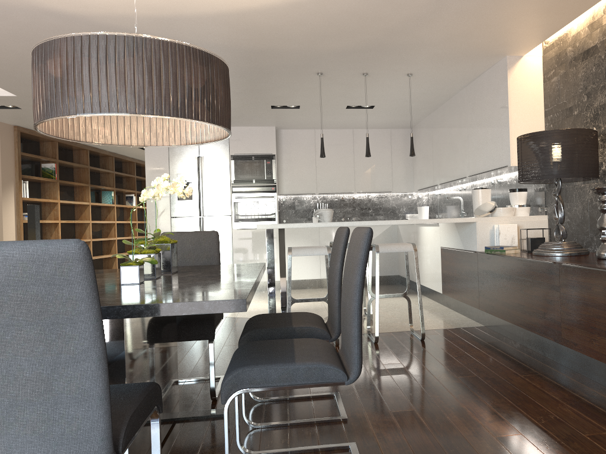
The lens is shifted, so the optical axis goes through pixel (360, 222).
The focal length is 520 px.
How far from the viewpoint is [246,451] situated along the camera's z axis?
7.22ft

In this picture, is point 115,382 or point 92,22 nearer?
point 115,382

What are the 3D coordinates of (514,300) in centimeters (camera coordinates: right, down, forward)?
(120, 61, 404)

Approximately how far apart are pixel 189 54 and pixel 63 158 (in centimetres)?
803

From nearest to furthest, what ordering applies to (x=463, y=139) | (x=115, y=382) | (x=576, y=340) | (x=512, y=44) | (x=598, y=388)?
1. (x=115, y=382)
2. (x=598, y=388)
3. (x=576, y=340)
4. (x=512, y=44)
5. (x=463, y=139)

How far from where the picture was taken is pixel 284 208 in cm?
850

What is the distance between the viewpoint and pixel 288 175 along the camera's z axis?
26.9 feet

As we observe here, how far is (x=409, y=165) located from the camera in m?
8.47

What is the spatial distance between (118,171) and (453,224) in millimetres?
8066

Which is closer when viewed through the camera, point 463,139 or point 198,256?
point 198,256

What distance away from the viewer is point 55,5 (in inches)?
137

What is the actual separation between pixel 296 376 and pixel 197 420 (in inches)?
44.0

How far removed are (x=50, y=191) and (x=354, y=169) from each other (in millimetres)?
4793

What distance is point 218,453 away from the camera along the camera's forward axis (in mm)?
2257

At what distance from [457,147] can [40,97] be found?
4.93m

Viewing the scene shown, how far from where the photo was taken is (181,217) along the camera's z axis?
7706mm

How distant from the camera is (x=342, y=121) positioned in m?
7.70

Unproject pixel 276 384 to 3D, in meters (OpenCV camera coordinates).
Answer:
(-0.30, 0.58, 1.84)

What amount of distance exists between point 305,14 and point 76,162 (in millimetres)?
7052

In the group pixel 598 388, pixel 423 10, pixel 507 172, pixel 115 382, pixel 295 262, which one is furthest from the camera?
pixel 295 262

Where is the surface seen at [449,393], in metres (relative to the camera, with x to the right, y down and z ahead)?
(0.50, 0.97, 2.94)

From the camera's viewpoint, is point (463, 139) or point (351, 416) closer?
point (351, 416)

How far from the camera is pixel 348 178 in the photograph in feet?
27.3
